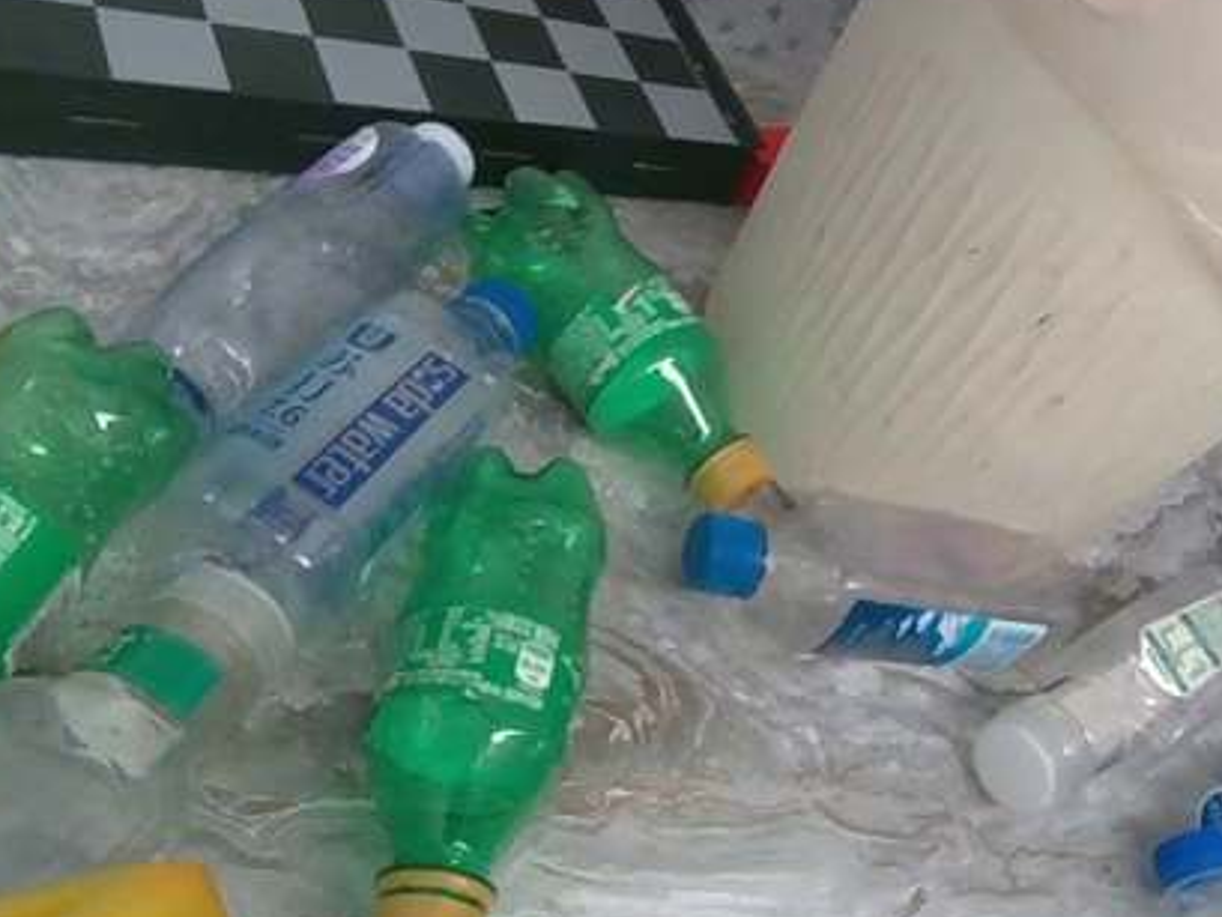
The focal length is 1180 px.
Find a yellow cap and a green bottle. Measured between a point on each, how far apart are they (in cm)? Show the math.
Yellow cap: at (434, 912), depth ~ 30.0 cm
Green bottle: at (467, 733), depth ~ 32.0 cm
Gap across the image ~ 4.2 cm
Depth gap = 32.0 - 30.0 = 2.0 cm
Straight-line distance = sqrt(gap across the image**2 + depth gap**2) = sqrt(4.2**2 + 2.0**2) = 4.7 cm
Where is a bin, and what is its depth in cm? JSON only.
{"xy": [1199, 94], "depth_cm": 33.3}
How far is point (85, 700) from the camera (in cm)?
28.6
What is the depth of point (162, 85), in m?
0.425
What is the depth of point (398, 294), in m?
0.401
